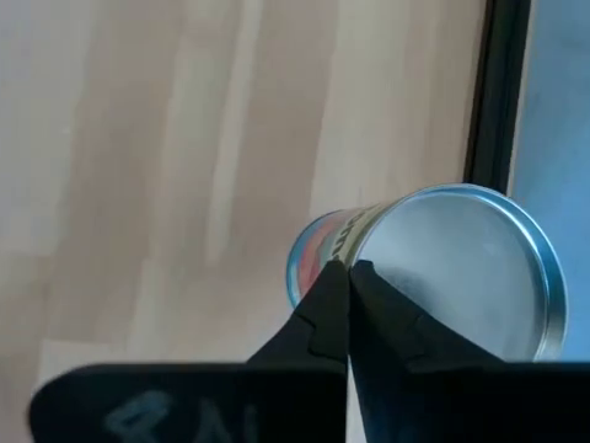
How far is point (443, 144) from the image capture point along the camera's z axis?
266 millimetres

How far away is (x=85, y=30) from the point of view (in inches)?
9.54

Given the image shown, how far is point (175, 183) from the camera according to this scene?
0.25 metres

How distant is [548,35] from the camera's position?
3.831 ft

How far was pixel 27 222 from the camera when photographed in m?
0.24

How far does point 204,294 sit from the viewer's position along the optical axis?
248 millimetres

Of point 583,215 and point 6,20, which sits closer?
point 6,20

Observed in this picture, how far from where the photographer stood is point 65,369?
0.24m

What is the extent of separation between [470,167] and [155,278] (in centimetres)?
21.7

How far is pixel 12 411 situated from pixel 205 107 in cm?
21.2

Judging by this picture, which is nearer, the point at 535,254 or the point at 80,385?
the point at 80,385

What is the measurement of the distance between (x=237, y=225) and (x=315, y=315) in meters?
0.18

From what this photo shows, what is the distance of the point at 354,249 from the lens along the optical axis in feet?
0.37

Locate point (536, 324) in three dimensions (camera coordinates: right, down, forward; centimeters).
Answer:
(7.5, 3.2, 12.1)

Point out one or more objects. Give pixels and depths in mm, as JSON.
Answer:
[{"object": "grey-topped can", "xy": [452, 283], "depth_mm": 120}]

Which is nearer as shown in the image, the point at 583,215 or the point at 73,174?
the point at 73,174

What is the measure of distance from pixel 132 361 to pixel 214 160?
0.13 metres

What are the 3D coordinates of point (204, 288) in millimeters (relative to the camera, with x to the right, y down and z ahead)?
(-55, 41, 248)
